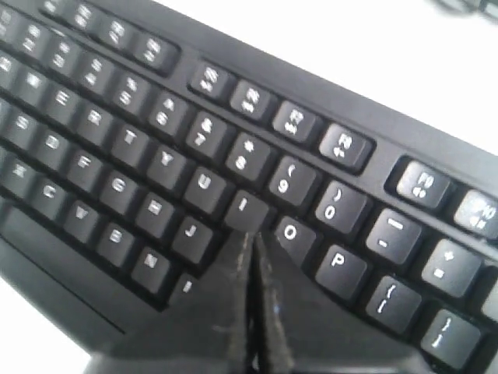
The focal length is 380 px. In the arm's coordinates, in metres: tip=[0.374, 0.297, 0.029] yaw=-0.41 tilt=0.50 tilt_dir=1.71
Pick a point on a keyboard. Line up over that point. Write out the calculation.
Keyboard: at (156, 136)
Spot straight below the gripper: (267, 267)
Gap right in the picture ~ -0.048 m
Gap up in the picture ~ 0.050 m
Picture right, in the arm's axes = (cos(yaw), sin(yaw)) = (cos(-0.41), sin(-0.41)) = (0.917, -0.399)
Picture up, in the arm's axes = (-sin(yaw), cos(yaw)) = (0.399, 0.917)
Move = gap right * picture right + gap up * picture up = -0.048 * (0.917, -0.399) + 0.050 * (0.399, 0.917) = (-0.024, 0.065) m
Goal = tip + move = (0.374, 0.297) + (-0.024, 0.065) = (0.350, 0.362) m
Length of the move = sqrt((-0.024)**2 + 0.065**2) = 0.069 m
Lined up already (within 0.02 m)? 0.069 >= 0.02, so no
